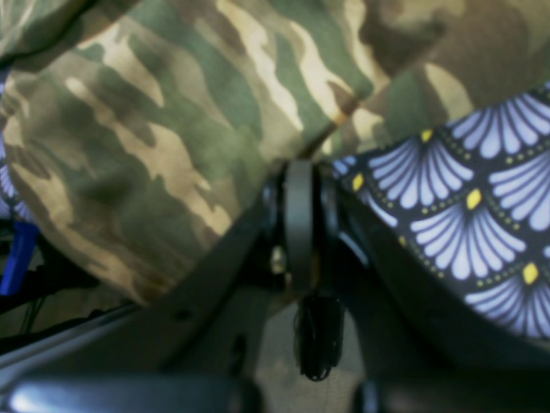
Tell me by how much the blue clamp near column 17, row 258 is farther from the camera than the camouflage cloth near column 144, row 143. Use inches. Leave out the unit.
4.4
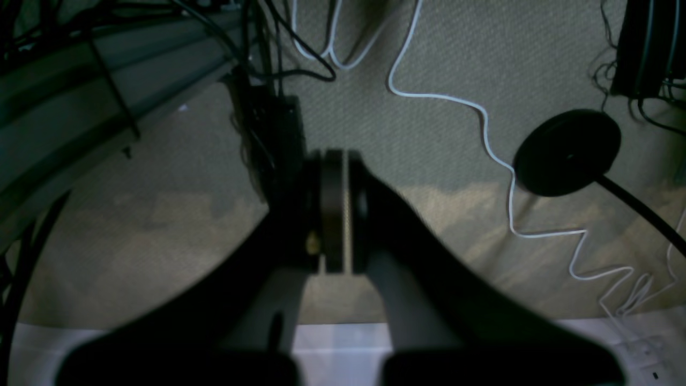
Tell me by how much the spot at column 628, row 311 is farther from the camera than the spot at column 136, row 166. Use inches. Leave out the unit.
16.9
